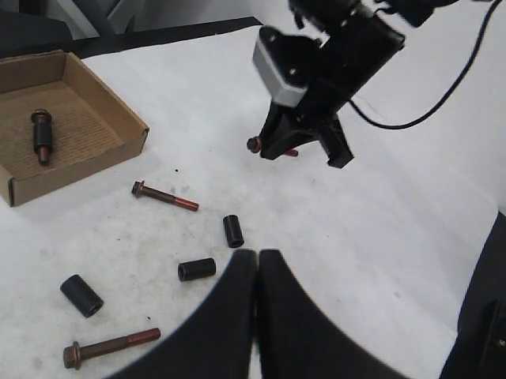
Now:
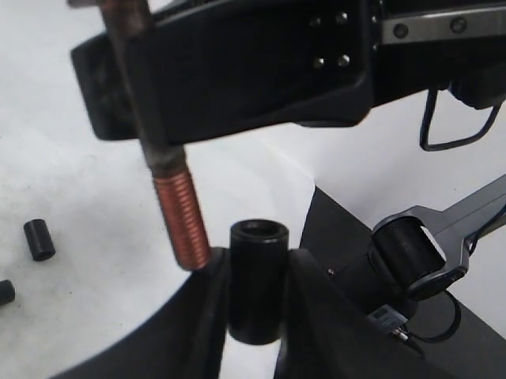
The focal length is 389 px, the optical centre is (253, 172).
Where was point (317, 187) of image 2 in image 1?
[501, 213]
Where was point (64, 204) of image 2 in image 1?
[251, 205]
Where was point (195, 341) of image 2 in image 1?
on the gripper
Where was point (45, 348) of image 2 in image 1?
hidden
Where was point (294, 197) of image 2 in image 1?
[470, 220]
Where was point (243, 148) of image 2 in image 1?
[412, 165]
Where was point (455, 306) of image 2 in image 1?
out of view
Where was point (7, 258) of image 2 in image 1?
[211, 242]
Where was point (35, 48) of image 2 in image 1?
[235, 80]
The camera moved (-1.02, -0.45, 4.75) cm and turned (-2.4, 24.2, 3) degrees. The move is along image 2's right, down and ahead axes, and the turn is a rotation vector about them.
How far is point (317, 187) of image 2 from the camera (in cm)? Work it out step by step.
Same point in image 1: (501, 213)
Lens distortion: small
Corrected for the turn = (501, 213) rotated by (2.4, -24.2, -3) degrees = (311, 184)
Disparity in x = 311 - 317 = -6 px, too small to triangulate
Depth ≈ 77.9 cm
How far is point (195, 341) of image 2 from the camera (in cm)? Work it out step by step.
Same point in image 1: it moves with the camera, so can't triangulate
Depth ≈ 6.9 cm
